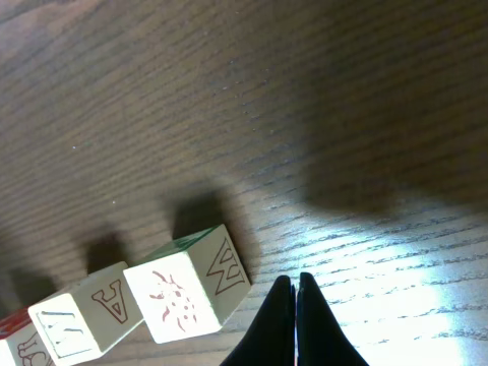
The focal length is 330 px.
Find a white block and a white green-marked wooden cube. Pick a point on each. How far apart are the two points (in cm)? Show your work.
White block: at (84, 318), depth ≈ 12.9 cm
White green-marked wooden cube: at (188, 281), depth ≈ 11.0 cm
Offset in the image plane ≈ 5.2 cm
Depth offset = 12.9 - 11.0 = 1.9 cm
Total distance = √(offset in the image plane² + depth offset²) = √(5.2² + 1.9²) = 5.5 cm
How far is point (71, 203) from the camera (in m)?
0.16
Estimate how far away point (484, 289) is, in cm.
11.1
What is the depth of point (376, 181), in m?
0.11
